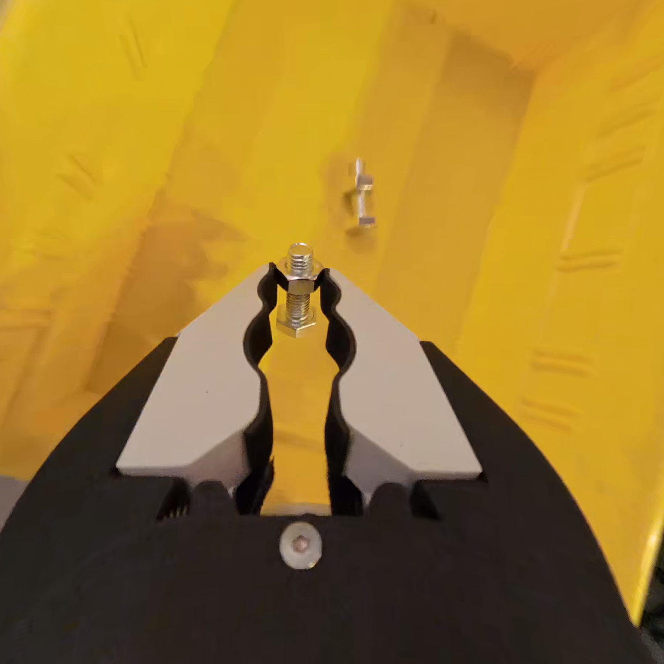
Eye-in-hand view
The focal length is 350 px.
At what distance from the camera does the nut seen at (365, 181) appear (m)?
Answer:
0.177
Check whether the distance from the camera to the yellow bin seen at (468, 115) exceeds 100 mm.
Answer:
yes
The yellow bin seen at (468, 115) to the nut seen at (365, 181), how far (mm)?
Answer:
91
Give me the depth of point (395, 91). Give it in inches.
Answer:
7.7
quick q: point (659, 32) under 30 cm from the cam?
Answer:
yes
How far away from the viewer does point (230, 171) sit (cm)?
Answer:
17.1
